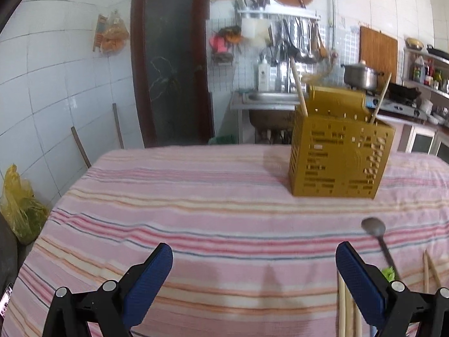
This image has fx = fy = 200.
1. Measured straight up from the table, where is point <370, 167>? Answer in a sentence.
Measured up from the table, point <370, 167> is at 5.7 centimetres.
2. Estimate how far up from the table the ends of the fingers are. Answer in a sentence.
The fingertips are 8.0 centimetres off the table.
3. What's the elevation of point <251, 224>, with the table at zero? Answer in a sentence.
Measured up from the table, point <251, 224> is at 0.0 centimetres.
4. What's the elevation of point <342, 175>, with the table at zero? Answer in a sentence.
Measured up from the table, point <342, 175> is at 3.9 centimetres.
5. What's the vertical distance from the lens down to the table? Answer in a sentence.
The lens's height over the table is 18.5 centimetres.
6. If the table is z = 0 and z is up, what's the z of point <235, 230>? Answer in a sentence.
Measured up from the table, point <235, 230> is at 0.0 centimetres.
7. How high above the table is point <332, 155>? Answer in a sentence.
Relative to the table, the height of point <332, 155> is 7.0 centimetres.
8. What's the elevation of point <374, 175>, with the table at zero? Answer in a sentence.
Relative to the table, the height of point <374, 175> is 4.3 centimetres.
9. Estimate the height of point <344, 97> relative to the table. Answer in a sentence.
Measured up from the table, point <344, 97> is at 14.7 centimetres.
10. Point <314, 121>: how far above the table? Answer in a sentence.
Relative to the table, the height of point <314, 121> is 11.7 centimetres.
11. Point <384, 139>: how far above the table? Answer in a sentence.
Relative to the table, the height of point <384, 139> is 10.6 centimetres.
